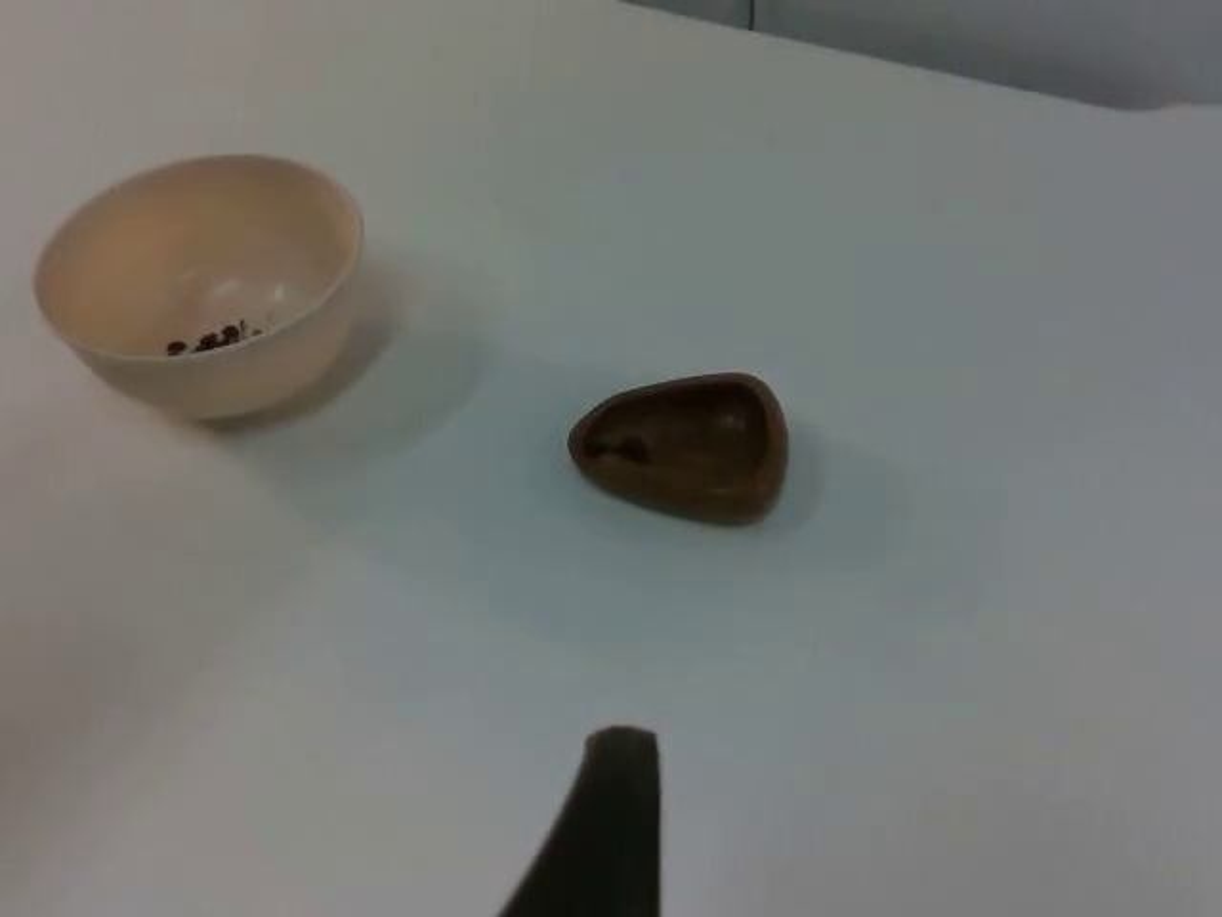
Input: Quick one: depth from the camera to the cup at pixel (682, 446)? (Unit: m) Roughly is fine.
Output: 0.52 meters.
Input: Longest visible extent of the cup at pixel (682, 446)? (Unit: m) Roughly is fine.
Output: 0.09 meters.
